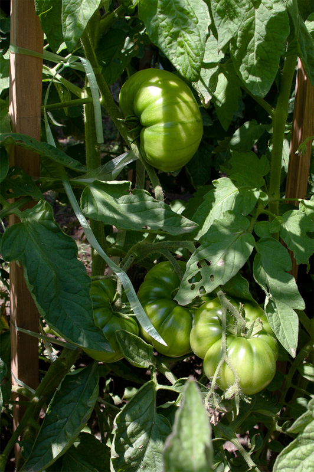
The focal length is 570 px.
The camera sees the tomato leaf located at [279, 291] at a depth of forty-nine centimetres.
The camera sees the tomato cluster located at [192, 330] at a depth of fifty-one centimetres.
The camera sees the green tomato located at [163, 117] at a depth of forty-nine centimetres.
The camera sees the green stem located at [92, 165] at a depth of fifty-seven centimetres.
The camera sees point [49, 5] at a depth of forty-seven centimetres.
The camera sees point [247, 363] at a depth of forty-seven centimetres.
The distance between the camera and point [251, 184] comes out to fifty-five centimetres.
By my estimate, point [186, 137] is fifty centimetres from the camera.
